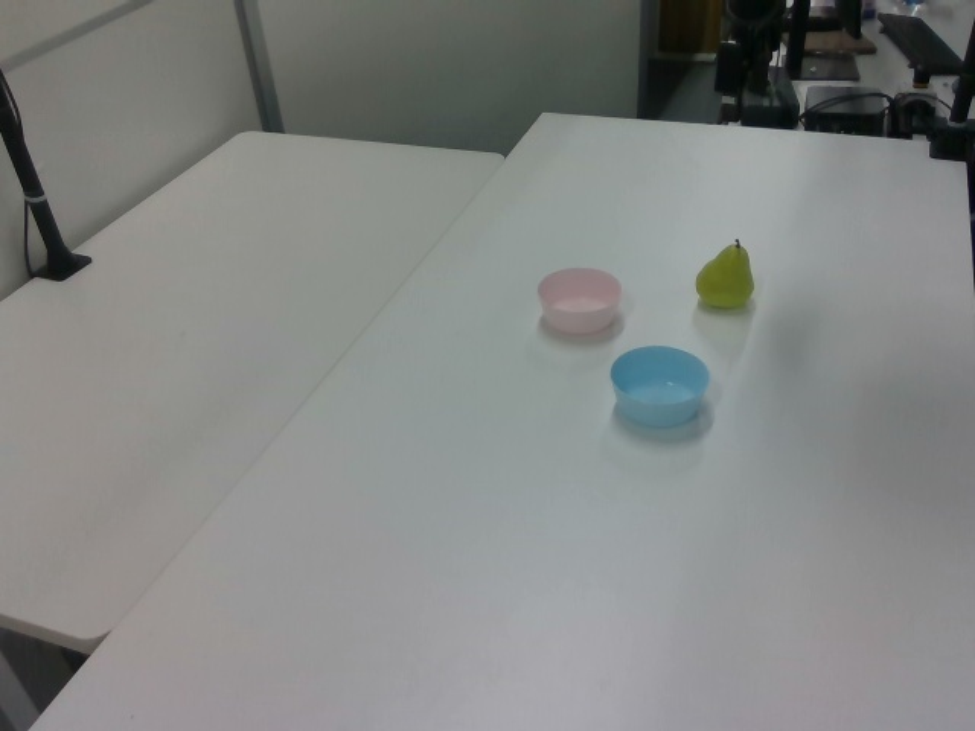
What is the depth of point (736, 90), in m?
1.085
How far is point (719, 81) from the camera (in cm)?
108.7
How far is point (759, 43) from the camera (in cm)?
109.1
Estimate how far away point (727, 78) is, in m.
1.106
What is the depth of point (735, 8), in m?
1.065
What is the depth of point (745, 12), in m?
1.061
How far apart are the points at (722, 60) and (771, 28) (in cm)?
12.9
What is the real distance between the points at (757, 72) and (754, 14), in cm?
12.7
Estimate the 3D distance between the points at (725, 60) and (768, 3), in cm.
7.4
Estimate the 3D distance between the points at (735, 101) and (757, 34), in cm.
8.0
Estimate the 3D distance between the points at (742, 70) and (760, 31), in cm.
5.5
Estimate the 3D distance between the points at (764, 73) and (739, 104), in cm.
9.3
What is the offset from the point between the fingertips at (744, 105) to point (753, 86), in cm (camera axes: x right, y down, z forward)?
1.8, -3.2, 2.4
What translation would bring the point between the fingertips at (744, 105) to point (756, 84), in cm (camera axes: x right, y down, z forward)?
2.1, -3.3, 2.1
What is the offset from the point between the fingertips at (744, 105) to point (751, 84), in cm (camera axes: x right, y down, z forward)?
1.6, -3.4, 2.4
